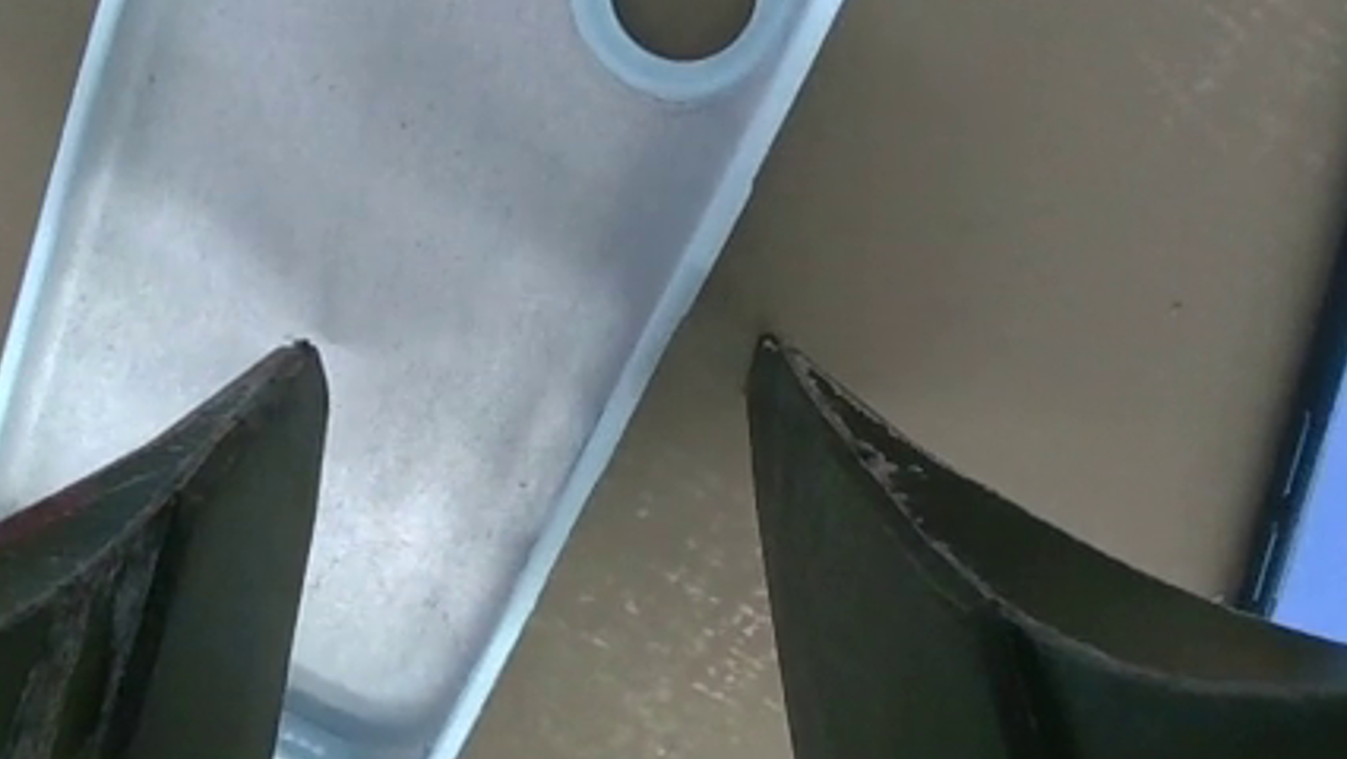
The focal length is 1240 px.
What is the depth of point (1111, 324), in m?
0.141
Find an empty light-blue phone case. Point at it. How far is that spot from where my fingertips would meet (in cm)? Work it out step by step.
Where the fingertips would meet: pixel (537, 372), depth: about 14.9 cm
Empty light-blue phone case: pixel (412, 162), depth: about 15.1 cm
Ahead = object depth - fingertip depth = 15.1 - 14.9 = 0.2 cm
Right of the fingertips: about -1.5 cm
Down from the fingertips: about -2.5 cm
Distance = sqrt(ahead^2 + right^2 + down^2) = sqrt(0.2^2 + (-1.5)^2 + (-2.5)^2) = 2.9 cm
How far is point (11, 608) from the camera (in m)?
0.074
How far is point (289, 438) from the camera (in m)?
0.129
